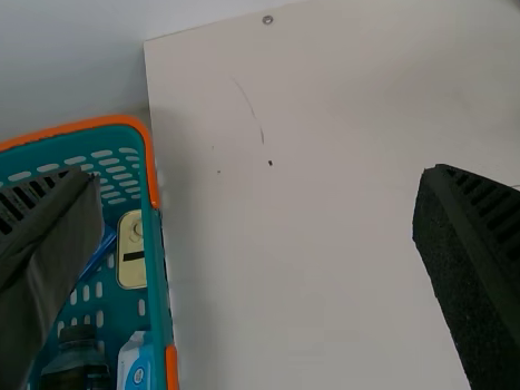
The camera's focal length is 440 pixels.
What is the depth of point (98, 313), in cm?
55.6
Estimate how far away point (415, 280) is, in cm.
41.1
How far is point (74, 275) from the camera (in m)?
0.099
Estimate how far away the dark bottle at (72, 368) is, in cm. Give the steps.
Real size: about 6.8 cm
Edge pixels: (43, 368), (107, 368)
Apparent size = 107 - 43 = 64 px
Depth = focal length * real size / apparent size = 440 * 6.8 / 64 = 46.8 cm
